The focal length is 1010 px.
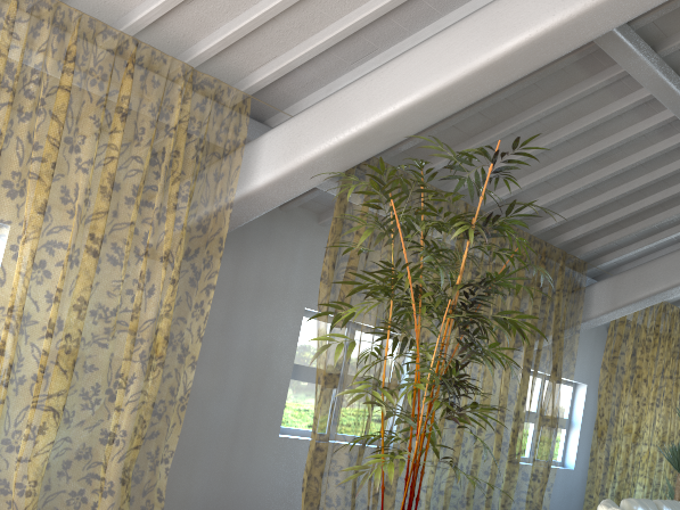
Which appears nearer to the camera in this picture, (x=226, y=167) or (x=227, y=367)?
(x=227, y=367)

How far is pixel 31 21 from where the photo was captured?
9.88 metres

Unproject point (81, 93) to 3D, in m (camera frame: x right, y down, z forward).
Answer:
(-2.50, -1.57, 9.97)

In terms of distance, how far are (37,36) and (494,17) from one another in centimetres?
681

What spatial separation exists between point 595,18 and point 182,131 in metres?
12.5

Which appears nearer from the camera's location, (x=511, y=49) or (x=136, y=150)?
(x=511, y=49)

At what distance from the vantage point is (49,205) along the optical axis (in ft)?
33.2

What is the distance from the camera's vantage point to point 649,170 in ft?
25.1

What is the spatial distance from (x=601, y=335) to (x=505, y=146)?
4926mm

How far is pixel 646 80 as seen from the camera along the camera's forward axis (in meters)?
5.87

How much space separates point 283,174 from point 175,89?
506 cm

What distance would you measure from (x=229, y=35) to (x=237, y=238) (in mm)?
1909

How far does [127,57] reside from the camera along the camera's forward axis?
10416 mm

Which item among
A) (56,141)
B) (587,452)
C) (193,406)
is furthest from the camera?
(56,141)

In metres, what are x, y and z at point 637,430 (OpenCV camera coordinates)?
(5.86, 3.47, 19.68)

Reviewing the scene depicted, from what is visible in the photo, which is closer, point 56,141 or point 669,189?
point 669,189

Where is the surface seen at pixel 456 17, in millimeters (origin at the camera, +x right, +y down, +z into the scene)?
(625, -1278, 5374)

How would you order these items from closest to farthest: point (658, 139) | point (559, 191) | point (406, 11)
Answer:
point (406, 11)
point (658, 139)
point (559, 191)

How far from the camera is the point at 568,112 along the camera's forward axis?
6.61 m

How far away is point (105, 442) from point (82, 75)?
3.60 metres

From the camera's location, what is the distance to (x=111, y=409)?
951 centimetres

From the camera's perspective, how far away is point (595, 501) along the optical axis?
60.5 feet

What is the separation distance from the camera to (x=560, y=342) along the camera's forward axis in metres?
15.4
